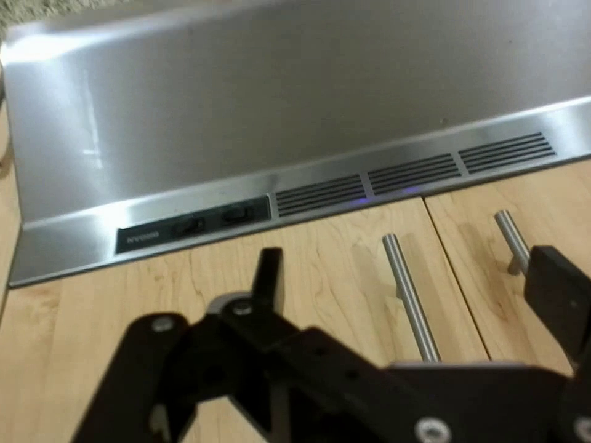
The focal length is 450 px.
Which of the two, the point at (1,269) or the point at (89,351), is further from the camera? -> point at (1,269)
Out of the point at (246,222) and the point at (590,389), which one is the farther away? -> point at (246,222)
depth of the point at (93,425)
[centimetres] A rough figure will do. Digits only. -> 8
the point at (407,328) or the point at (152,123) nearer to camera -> point at (407,328)
